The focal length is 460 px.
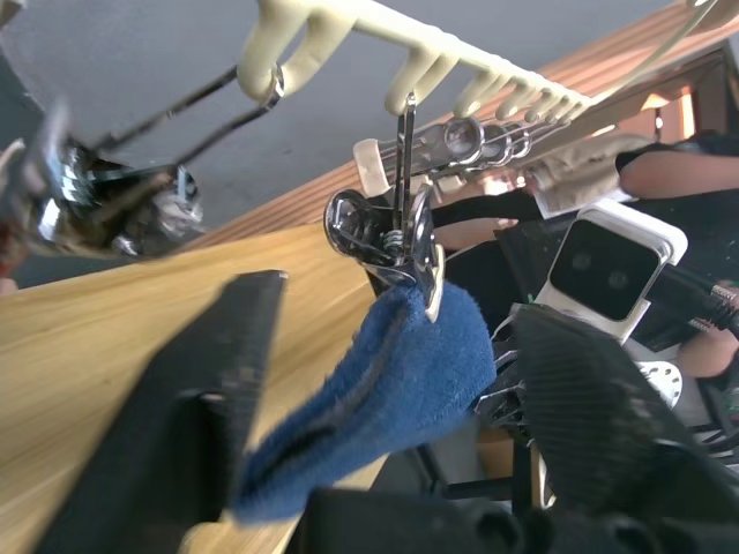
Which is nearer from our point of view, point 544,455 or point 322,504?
point 322,504

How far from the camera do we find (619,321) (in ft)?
0.64

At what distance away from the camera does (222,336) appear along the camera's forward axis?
0.07m

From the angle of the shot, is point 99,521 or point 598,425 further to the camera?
point 598,425

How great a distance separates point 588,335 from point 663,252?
12.3cm

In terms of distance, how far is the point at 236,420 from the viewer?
6.3 cm

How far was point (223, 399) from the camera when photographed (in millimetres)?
61

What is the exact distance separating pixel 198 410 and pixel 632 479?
6.1 centimetres

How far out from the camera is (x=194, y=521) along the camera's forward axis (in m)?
0.07

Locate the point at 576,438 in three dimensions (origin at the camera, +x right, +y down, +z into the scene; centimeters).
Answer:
(3.4, 2.6, 7.4)

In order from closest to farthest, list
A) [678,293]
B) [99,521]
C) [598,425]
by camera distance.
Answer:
[99,521]
[598,425]
[678,293]

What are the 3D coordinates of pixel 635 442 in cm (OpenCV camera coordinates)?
(3.7, 2.3, 6.3)

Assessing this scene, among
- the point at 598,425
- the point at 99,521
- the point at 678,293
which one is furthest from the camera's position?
the point at 678,293

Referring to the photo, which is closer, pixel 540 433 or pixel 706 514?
pixel 706 514

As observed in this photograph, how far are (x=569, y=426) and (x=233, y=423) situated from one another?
0.05m

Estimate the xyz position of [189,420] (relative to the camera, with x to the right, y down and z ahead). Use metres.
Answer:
(-0.024, 0.019, 0.061)

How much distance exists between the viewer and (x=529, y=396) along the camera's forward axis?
89 mm

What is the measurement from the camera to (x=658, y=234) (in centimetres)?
18.0

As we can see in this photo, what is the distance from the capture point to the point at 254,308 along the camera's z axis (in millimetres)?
81

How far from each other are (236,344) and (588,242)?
0.17 m

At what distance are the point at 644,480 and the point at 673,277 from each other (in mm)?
147

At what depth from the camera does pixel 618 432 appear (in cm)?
6.6
